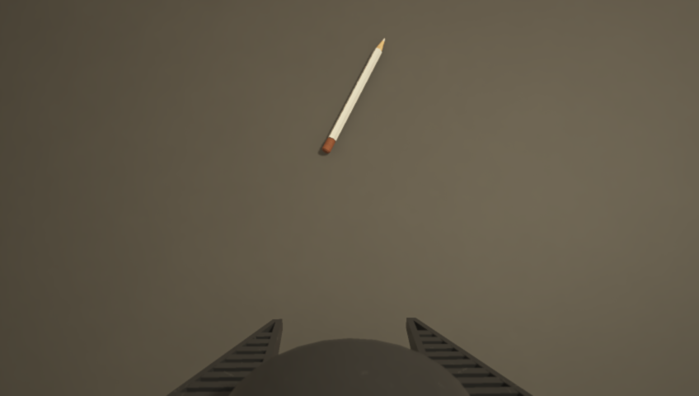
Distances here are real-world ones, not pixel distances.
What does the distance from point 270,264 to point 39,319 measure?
175 mm

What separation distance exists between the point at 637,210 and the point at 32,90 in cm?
51.4

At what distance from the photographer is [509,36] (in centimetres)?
35.4

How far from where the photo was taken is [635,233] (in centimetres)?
29.5

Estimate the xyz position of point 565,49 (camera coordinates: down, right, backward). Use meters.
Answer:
(-0.127, 0.185, -0.347)

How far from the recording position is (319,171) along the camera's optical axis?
1.064 ft

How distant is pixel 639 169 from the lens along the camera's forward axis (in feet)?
1.017

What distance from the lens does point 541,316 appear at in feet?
0.921

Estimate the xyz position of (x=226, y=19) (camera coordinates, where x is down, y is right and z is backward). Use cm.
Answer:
(-16.6, -11.5, -37.8)

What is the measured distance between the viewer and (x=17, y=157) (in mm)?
344

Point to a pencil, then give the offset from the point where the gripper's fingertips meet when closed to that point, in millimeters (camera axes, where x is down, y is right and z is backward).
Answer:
(353, 99), offset (-127, 5, -188)

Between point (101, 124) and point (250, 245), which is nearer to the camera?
point (250, 245)

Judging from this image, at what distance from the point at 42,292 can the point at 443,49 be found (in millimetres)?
376

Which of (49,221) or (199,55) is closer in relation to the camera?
(49,221)

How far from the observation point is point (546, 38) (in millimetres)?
352

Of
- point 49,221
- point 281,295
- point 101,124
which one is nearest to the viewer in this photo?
point 281,295

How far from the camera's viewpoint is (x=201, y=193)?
1.063 ft

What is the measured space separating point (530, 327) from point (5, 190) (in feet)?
1.389
